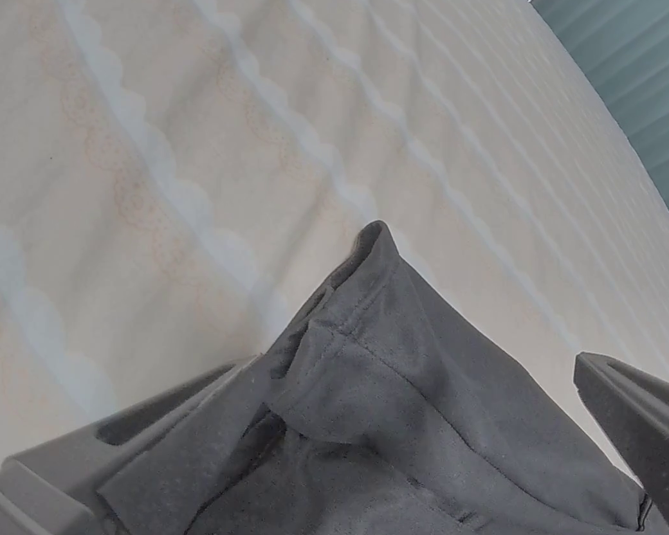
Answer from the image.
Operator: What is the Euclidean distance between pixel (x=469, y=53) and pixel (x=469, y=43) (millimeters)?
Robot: The distance is about 25mm.
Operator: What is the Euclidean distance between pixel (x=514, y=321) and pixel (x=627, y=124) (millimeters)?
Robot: The distance is about 1518mm.
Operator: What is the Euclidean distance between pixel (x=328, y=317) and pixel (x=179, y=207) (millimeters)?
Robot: The distance is about 80mm.
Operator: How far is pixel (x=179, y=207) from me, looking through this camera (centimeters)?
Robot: 14.3cm from the camera.
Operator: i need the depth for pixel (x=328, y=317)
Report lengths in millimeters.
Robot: I'd say 147mm.
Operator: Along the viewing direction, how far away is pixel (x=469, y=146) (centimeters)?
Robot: Roughly 26.4cm from the viewpoint.
